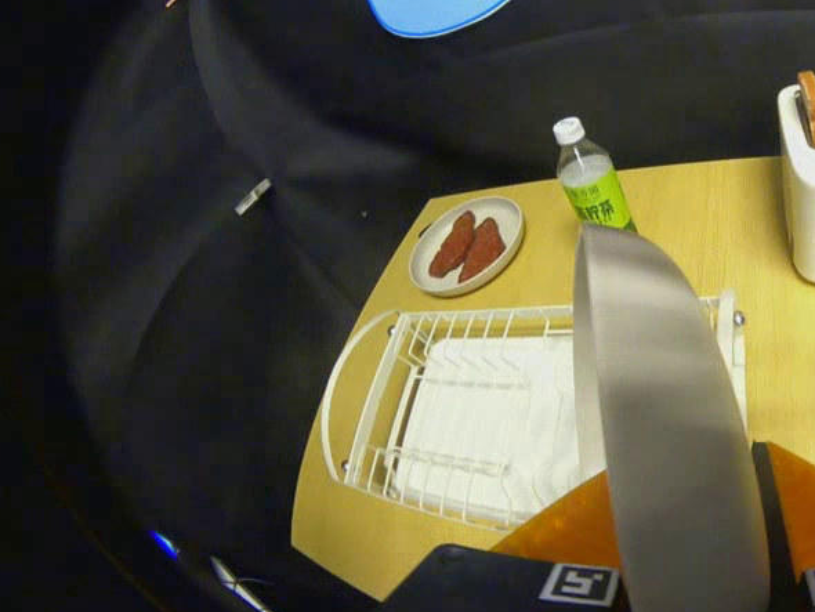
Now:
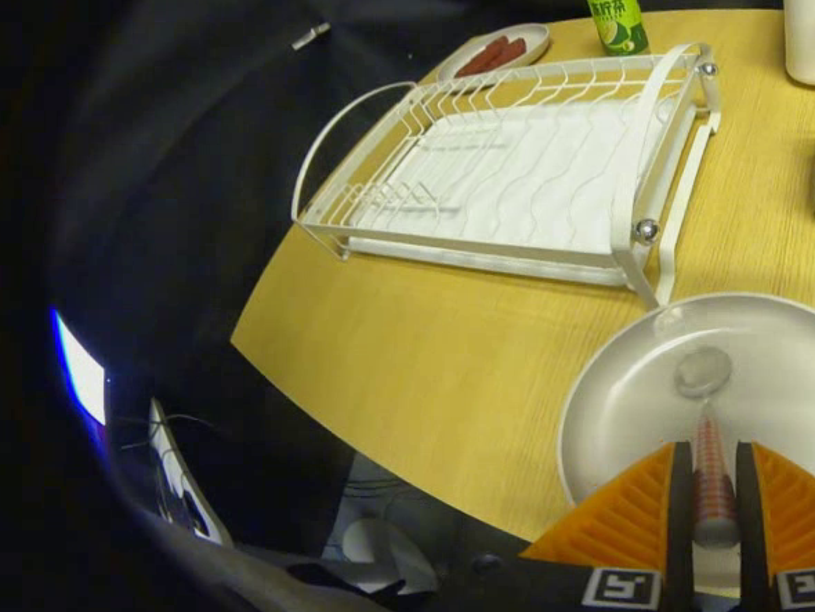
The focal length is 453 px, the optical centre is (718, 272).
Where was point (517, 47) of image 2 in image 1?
[490, 233]
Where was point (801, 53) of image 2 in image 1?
out of view
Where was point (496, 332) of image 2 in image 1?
hidden
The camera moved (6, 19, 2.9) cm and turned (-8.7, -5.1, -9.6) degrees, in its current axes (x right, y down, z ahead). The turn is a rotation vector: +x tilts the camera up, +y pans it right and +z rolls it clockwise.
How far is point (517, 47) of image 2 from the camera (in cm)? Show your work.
In image 1: (490, 233)
Lens distortion: too large to triangulate
Depth by eye ≈ 56.5 cm
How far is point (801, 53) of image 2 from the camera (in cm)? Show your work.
In image 1: out of view, so can't triangulate
Depth by eye ≈ 40.8 cm
